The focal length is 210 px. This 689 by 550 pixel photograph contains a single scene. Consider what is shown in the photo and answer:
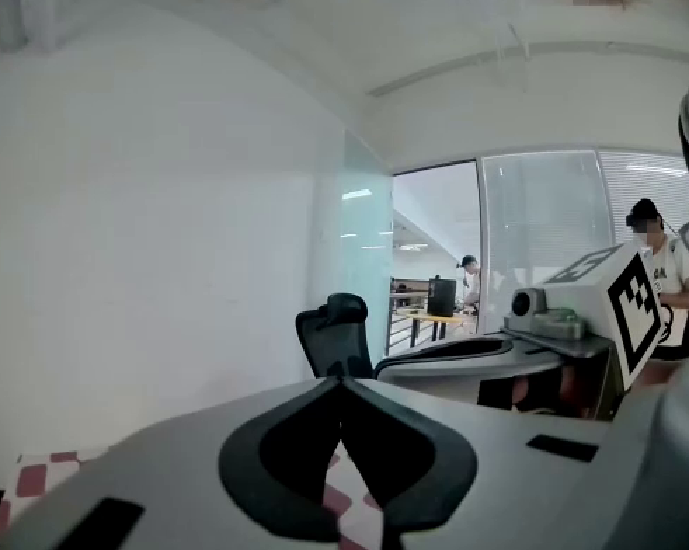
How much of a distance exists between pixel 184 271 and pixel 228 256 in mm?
217

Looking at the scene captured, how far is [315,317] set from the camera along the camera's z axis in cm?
100.3

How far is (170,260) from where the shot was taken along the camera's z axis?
73.7 cm

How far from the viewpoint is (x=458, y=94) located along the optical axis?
1598 millimetres

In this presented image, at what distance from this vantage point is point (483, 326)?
64.39 inches

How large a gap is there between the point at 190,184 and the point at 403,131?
2070mm

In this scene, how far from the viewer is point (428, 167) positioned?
73.23 inches

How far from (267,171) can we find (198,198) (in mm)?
420

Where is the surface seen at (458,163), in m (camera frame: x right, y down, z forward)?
(1.064, -1.042, 1.713)

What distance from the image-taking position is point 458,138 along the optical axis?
1.657 meters

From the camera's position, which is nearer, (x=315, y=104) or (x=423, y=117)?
(x=315, y=104)

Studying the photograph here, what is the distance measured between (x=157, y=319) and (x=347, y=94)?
231.4 centimetres

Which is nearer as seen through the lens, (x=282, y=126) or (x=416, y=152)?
(x=282, y=126)

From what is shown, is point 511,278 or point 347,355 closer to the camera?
point 347,355

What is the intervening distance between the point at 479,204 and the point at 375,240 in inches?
40.02

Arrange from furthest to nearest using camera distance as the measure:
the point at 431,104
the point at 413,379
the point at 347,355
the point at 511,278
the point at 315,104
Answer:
the point at 431,104
the point at 511,278
the point at 315,104
the point at 347,355
the point at 413,379

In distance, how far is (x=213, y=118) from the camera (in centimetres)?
80.9

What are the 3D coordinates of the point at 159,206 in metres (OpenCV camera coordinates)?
(-0.764, -0.283, 0.684)

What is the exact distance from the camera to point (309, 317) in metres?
0.979

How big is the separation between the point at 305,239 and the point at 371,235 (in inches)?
30.57

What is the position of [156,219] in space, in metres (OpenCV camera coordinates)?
(-0.769, -0.228, 0.680)

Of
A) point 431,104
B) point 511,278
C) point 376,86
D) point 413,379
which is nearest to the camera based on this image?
point 413,379

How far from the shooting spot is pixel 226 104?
843 millimetres
